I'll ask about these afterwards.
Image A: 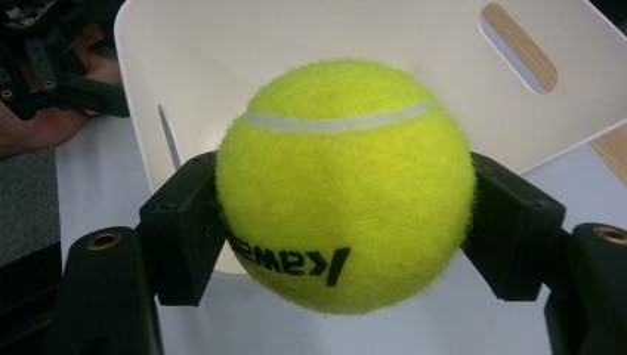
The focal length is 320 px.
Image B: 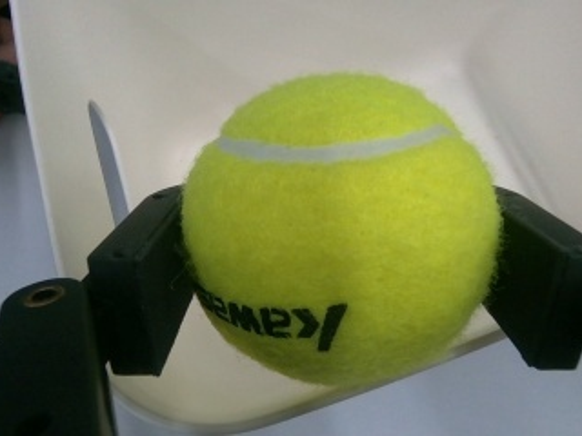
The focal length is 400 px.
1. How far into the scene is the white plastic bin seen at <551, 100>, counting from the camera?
234 millimeters
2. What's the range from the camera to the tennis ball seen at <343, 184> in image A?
64 millimeters
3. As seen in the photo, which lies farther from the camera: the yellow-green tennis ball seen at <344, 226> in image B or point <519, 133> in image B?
point <519, 133> in image B
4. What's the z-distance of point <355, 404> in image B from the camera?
219 millimeters
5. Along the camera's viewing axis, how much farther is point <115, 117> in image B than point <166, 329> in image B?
103 millimeters
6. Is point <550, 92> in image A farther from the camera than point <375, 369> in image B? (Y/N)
Y
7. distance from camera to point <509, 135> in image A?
254 millimeters
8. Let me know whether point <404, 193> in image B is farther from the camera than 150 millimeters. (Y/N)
N
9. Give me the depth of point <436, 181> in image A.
69 millimeters
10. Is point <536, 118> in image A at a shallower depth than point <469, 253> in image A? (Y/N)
N
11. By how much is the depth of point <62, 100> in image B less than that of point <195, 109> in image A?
127 millimeters
